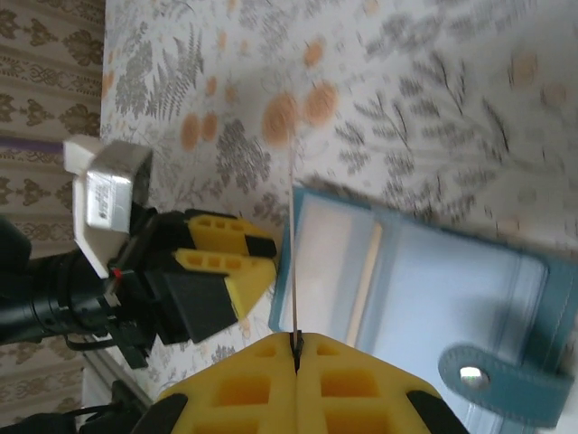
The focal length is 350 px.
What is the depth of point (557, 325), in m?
0.136
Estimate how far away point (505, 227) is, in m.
0.154
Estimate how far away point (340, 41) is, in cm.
22.6
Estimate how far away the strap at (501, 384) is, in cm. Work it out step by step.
Real size: about 1.9 cm
Edges: (493, 412), (508, 363)
Size in the image = sqrt((508 - 493)^2 + (412 - 363)^2) = 51 px
Distance = focal length * real size / size in the image = 350 * 1.9 / 51 = 13.0 cm
